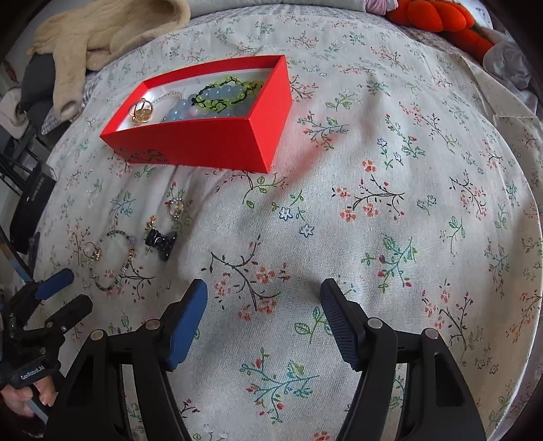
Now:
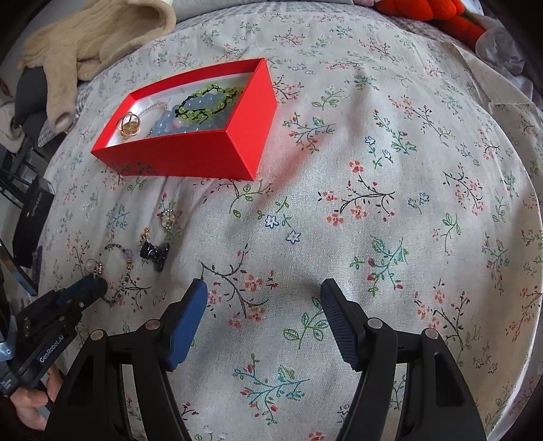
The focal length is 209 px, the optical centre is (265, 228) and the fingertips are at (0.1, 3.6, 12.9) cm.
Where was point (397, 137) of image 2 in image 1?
[407, 142]
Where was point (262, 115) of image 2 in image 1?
[280, 110]
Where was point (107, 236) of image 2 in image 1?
[110, 223]
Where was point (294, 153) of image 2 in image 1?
[308, 149]
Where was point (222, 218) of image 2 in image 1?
[235, 208]
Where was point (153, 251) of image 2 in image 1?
[160, 239]
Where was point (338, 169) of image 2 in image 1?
[352, 167]
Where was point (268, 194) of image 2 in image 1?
[283, 187]
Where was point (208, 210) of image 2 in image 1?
[220, 200]
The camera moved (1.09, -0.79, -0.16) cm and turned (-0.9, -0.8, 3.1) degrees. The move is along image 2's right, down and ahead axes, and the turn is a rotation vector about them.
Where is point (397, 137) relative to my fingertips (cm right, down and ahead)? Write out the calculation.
In image 1: (407, 142)
Lens distortion: too large to triangulate
Depth ≈ 14.7 cm
Right of the camera ≈ 11.9 cm
Down from the camera ≈ -8.2 cm
Offset = (right, down, depth) - fingertips = (11.9, -8.2, 14.7) - (0.1, 3.6, 12.9) = (11.8, -11.8, 1.8) cm
Between the fingers? no
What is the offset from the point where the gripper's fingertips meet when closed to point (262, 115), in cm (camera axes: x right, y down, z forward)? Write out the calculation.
In image 1: (280, 110)
Lens distortion: too large to triangulate
Depth ≈ 15.1 cm
Right of the camera ≈ -0.2 cm
Down from the camera ≈ -9.1 cm
Offset = (right, down, depth) - fingertips = (-0.2, -9.1, 15.1) - (0.1, 3.6, 12.9) = (-0.3, -12.7, 2.2) cm
Between the fingers? no
